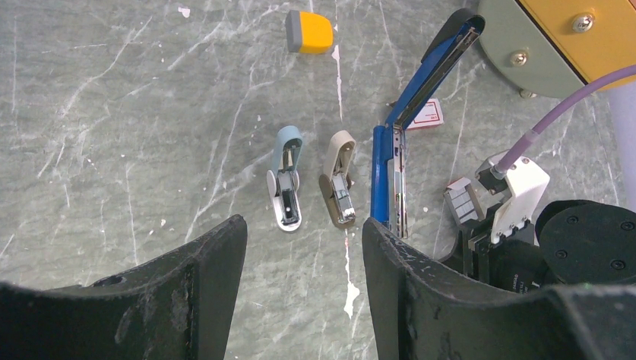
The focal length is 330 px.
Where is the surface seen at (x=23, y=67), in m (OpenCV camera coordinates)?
(-0.257, -0.098, 0.283)

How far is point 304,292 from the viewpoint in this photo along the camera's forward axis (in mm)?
346

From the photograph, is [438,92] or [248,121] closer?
[248,121]

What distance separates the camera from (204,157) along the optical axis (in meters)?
0.33

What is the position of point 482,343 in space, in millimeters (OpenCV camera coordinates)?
(25, 25, 49)

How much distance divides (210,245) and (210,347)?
0.03 meters

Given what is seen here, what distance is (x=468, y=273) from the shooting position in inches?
12.59

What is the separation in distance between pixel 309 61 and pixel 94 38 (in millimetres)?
220

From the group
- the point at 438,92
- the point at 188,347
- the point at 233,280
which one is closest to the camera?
the point at 188,347

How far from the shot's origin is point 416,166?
0.43 metres

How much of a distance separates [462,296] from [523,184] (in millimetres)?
263

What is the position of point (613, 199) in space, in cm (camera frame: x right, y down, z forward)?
(54.3, 3.6, 59.8)

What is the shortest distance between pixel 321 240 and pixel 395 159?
0.420 ft

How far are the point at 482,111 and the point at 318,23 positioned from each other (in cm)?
28.6

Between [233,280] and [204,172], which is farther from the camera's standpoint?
[204,172]

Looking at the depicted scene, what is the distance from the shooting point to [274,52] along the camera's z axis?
379mm

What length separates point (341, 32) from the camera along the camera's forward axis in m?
0.42

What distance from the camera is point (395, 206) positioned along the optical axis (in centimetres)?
37.5

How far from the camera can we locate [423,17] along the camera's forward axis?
483 millimetres

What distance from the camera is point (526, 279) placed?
277 mm

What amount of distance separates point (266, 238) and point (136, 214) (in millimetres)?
124

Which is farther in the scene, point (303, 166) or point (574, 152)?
point (574, 152)

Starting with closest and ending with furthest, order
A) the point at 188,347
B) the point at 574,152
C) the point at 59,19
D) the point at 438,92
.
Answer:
1. the point at 188,347
2. the point at 59,19
3. the point at 438,92
4. the point at 574,152
